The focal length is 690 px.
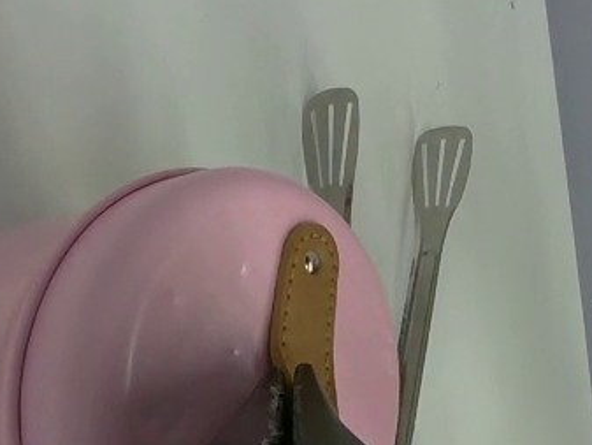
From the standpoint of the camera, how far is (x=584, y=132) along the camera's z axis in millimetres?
674

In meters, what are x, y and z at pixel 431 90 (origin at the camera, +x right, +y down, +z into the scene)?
(0.095, -0.091, 0.497)

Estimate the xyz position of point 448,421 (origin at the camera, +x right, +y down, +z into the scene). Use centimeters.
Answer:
(10.9, 14.1, 47.9)

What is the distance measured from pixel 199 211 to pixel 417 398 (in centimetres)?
32.4

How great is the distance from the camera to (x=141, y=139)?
33.2cm

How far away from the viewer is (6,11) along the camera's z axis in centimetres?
29.4

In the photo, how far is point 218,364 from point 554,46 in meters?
0.63

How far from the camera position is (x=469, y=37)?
0.53 metres

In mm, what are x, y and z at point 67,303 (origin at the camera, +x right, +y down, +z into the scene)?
(-44, 16, 132)

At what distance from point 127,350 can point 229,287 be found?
0.03m

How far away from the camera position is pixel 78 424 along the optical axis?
0.13m

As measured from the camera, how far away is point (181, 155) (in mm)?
347

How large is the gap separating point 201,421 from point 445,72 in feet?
1.36

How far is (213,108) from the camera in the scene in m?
0.36

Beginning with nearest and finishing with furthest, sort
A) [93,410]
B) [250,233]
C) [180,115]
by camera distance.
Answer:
[93,410], [250,233], [180,115]

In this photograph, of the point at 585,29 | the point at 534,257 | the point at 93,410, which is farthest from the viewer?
the point at 585,29

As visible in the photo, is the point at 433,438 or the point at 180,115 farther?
the point at 433,438

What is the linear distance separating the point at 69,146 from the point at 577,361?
19.73 inches

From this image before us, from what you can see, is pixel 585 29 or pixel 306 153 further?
pixel 585 29

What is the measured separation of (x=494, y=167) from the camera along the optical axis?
21.45 inches

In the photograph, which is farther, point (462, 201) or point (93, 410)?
point (462, 201)

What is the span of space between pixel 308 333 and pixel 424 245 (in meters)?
0.32

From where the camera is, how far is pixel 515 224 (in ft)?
1.84
